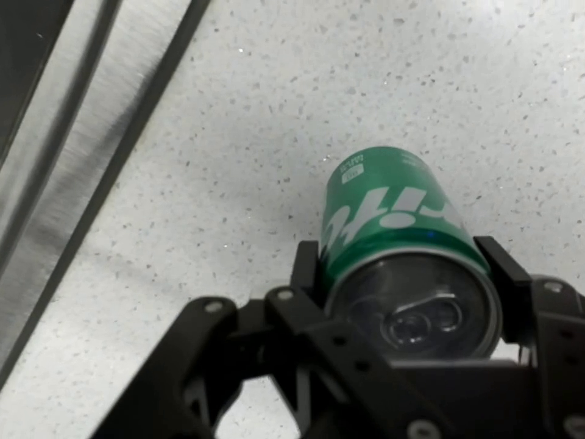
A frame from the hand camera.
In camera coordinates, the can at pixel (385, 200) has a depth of 14.7 cm.
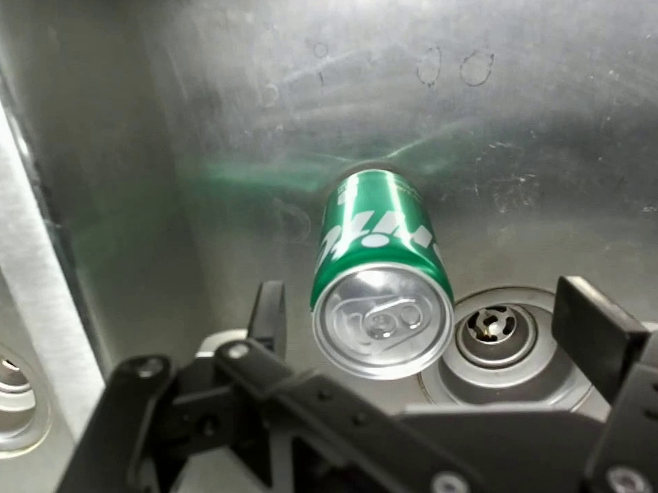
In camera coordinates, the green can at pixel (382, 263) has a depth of 18.2 cm.
